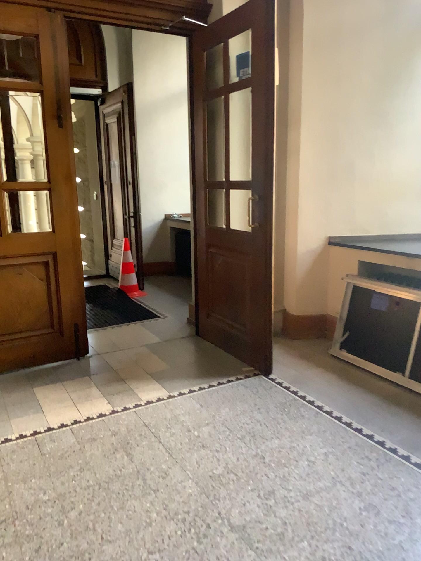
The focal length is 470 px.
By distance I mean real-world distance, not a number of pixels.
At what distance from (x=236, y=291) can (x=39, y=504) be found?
213cm

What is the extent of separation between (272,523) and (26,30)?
3.45 meters

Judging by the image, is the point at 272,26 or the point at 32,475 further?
the point at 272,26

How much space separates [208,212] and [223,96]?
99 cm

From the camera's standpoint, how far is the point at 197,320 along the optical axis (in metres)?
4.33

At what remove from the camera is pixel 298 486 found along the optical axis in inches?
87.5

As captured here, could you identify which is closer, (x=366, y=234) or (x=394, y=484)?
(x=394, y=484)

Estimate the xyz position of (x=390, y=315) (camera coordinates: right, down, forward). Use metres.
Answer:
(1.35, 0.31, 3.48)

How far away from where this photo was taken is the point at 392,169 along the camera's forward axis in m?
4.11

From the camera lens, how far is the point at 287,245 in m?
4.32

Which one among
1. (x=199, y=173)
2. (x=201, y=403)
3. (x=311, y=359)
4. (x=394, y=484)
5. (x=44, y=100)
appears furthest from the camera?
(x=199, y=173)

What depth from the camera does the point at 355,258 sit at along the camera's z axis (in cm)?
395

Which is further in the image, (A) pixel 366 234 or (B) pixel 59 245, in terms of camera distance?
(A) pixel 366 234

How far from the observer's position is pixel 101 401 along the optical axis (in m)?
3.10

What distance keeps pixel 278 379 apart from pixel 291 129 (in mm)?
2157

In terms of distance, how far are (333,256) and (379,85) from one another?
150 cm

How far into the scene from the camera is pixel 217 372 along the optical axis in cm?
355

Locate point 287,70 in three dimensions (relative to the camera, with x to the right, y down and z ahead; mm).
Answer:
(658, -1732, 3951)

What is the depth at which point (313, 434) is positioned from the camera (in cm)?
267

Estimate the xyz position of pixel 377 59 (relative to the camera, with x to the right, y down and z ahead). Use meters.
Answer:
(1.41, -1.81, 3.92)

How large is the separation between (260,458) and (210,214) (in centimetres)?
231

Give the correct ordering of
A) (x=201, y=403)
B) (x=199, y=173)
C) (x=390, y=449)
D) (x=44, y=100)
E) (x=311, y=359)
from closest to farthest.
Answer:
(x=390, y=449) < (x=201, y=403) < (x=44, y=100) < (x=311, y=359) < (x=199, y=173)

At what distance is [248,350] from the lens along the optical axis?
3.66 m
